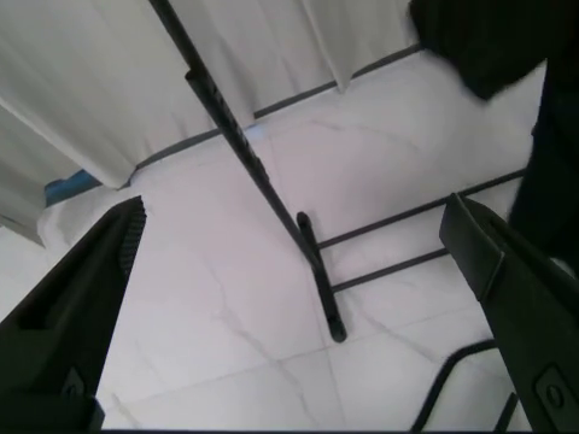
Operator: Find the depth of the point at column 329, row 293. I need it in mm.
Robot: 1099 millimetres.
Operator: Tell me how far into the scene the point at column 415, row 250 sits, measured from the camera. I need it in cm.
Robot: 112.9 centimetres.
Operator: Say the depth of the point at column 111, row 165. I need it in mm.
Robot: 1509 millimetres.
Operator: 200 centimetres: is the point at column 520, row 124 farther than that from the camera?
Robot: No.
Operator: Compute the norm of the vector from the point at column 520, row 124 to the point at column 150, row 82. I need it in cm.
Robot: 121.9 centimetres.
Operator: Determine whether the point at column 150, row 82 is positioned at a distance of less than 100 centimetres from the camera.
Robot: No.
